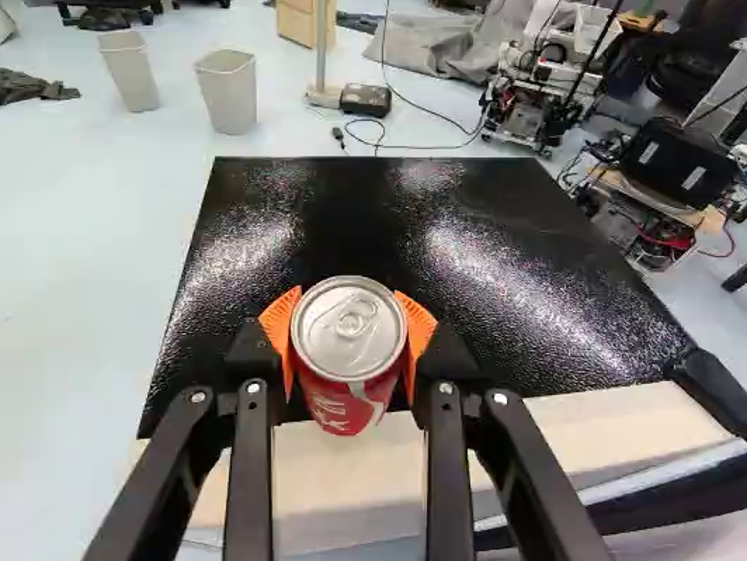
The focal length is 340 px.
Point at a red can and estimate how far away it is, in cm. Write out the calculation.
Position in the image: (348, 322)
Edge pixels: (296, 355), (399, 355)
Span in pixels = 399 - 296 = 103 px
True span ≈ 4.8 cm
Distance = focal length × true span / span in pixels = 340 × 4.8 / 103 = 15.8 cm
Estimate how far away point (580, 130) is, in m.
2.507
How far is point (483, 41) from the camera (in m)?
2.731
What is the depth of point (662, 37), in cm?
186.7
